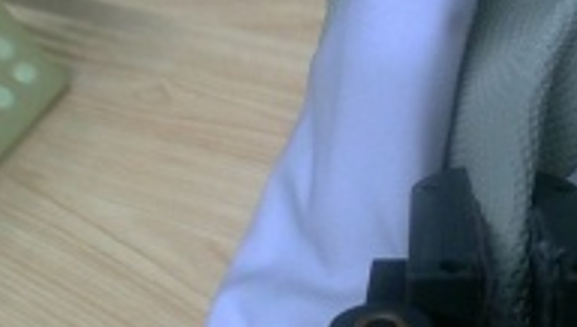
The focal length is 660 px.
From the camera's viewpoint, the closer of point (485, 145) and point (139, 187) is point (485, 145).
Between point (166, 298) and point (265, 88), the distance is 10 cm.
The distance between the camera and point (58, 256) comes out to 27 cm.
Of point (46, 313) and point (64, 133), the lower depth value goes to point (46, 313).
The depth of point (265, 88) is 29 cm.
The depth at point (166, 298) is 24 cm.
